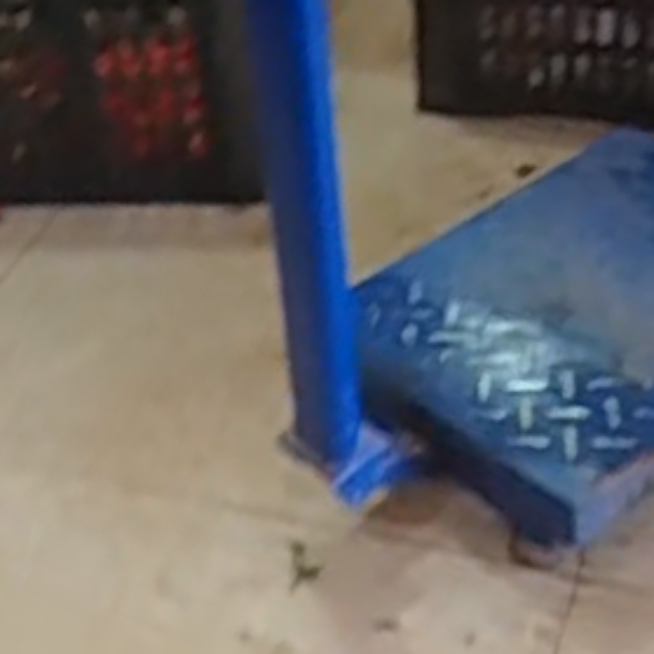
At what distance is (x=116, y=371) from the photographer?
129.9cm

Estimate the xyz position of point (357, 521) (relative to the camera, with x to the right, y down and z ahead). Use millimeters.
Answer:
(22, 145, 1148)

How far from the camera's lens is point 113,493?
1.191 m

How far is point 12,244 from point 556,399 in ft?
1.986

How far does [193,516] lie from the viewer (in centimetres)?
116.7

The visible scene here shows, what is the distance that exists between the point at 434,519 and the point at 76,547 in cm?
27.2

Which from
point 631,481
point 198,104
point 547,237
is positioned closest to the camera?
point 631,481

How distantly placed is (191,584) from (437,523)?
0.615 ft

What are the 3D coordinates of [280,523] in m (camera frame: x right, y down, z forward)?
(-0.036, 0.148, 1.150)

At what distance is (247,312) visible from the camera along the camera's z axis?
1.335 m

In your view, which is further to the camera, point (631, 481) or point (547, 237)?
point (547, 237)

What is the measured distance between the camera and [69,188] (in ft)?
5.070

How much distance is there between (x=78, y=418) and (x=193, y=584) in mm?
209

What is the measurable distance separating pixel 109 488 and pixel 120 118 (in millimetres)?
419

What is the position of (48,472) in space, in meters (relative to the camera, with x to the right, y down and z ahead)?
(-0.225, 0.117, 1.210)

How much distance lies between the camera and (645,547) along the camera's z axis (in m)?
1.115

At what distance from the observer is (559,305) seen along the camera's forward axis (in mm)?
1201

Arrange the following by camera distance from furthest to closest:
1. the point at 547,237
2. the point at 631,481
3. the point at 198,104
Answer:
1. the point at 198,104
2. the point at 547,237
3. the point at 631,481

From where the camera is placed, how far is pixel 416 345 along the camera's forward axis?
117.1 centimetres

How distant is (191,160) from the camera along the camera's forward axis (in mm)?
1479

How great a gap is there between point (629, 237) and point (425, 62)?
1.216 ft
